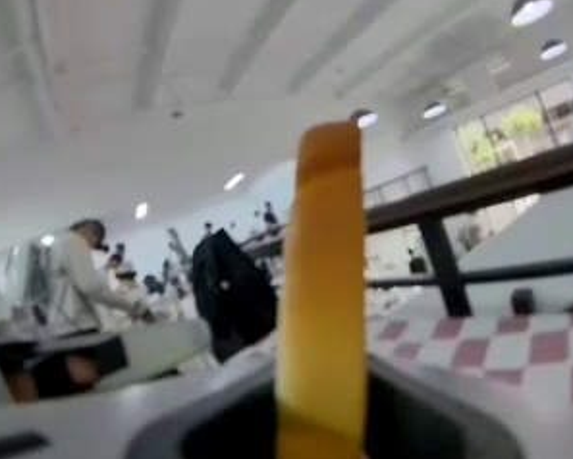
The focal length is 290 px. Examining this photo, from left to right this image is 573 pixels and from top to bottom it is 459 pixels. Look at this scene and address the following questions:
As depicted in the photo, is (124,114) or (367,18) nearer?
(367,18)

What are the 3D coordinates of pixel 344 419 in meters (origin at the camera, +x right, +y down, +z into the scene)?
(0.014, 0.051, 0.068)

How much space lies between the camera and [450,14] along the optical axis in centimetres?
358.8

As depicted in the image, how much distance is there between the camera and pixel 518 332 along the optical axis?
40.6 centimetres

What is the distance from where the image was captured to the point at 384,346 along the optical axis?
593 millimetres

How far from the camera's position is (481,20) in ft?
12.10

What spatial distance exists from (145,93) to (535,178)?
475.5cm

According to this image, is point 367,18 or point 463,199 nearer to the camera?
point 463,199

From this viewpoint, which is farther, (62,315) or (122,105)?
(122,105)

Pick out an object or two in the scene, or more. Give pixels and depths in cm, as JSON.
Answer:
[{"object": "slice", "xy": [327, 326], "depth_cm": 7.3}]

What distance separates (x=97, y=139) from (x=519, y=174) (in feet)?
17.18

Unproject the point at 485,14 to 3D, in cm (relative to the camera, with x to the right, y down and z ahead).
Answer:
(333.5, -373.4, 355.2)

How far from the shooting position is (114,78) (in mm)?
3317

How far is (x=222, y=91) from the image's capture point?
4.76 meters

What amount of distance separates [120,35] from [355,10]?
326.0 cm

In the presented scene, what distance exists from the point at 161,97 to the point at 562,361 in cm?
502.4

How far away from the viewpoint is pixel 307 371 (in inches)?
2.84

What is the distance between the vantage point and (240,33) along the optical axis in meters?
3.60
